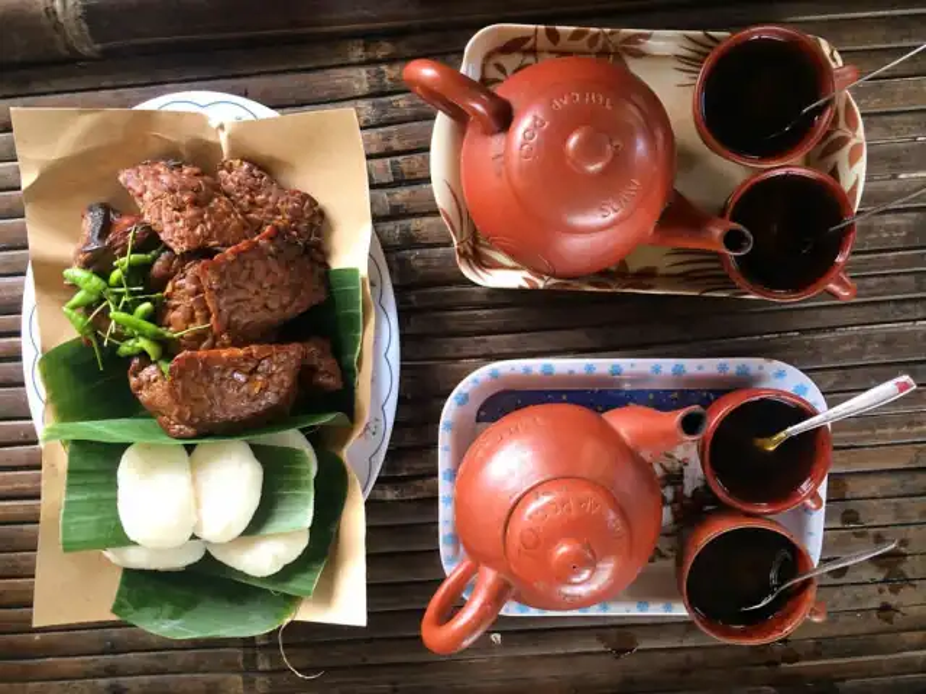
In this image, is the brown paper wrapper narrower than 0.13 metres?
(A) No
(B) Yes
A
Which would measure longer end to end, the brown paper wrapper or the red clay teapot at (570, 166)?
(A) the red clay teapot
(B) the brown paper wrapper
B
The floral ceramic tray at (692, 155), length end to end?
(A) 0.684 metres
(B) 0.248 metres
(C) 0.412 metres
B
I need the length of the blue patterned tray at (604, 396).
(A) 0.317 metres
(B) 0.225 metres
B
